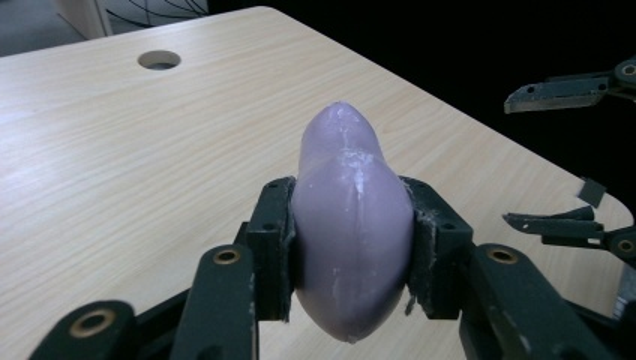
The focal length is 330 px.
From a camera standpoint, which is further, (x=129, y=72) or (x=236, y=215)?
(x=129, y=72)

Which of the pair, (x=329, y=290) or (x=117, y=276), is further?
(x=117, y=276)

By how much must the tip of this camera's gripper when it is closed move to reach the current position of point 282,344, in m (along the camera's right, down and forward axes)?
(-0.032, 0.097, 0.093)

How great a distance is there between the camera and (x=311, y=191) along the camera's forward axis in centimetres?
8.2

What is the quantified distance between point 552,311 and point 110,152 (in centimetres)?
33.2

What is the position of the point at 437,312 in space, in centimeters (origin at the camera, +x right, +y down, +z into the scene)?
(2.8, 3.1, 7.7)

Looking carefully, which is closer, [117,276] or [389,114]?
[117,276]

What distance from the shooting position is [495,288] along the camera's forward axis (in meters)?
0.059

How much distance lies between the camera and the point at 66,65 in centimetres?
37.0

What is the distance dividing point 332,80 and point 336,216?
15.88 inches

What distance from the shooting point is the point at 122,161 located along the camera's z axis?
0.287 meters

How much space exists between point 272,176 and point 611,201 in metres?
0.381

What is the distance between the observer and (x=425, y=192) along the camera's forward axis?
94mm

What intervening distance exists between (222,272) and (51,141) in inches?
12.52

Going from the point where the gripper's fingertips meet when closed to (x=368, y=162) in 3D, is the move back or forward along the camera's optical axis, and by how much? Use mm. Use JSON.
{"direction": "back", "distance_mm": 32}

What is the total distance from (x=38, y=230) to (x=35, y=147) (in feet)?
0.307

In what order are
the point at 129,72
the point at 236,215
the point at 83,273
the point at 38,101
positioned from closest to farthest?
the point at 83,273 → the point at 236,215 → the point at 38,101 → the point at 129,72

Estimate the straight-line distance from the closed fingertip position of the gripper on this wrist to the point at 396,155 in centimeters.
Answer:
25.9

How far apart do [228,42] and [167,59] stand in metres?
0.098

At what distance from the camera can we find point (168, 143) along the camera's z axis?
31.2cm

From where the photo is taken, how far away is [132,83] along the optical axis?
0.368 m

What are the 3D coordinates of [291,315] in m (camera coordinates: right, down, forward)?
(-0.018, 0.092, 0.220)

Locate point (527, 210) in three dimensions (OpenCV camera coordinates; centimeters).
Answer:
(21.5, 3.1, 33.3)

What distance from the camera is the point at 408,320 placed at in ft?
0.759

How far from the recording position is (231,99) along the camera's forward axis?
0.378m

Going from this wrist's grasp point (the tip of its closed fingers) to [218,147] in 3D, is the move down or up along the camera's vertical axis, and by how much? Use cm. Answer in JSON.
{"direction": "up", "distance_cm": 3.9}

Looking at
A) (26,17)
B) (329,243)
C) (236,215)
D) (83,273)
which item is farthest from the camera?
(26,17)
